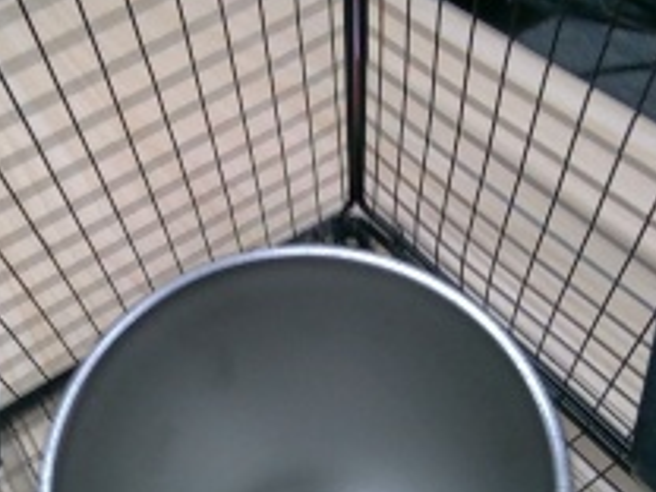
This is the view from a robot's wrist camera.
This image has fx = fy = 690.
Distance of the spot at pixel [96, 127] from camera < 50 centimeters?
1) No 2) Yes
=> 2
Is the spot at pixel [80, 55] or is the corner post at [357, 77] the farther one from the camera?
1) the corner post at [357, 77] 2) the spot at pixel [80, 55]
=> 2
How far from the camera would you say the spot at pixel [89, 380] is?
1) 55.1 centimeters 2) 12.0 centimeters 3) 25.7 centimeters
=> 2
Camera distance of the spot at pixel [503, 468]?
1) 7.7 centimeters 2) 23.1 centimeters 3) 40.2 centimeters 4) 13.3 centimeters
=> 4
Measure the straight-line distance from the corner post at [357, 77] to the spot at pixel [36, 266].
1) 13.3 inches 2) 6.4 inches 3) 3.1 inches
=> 2
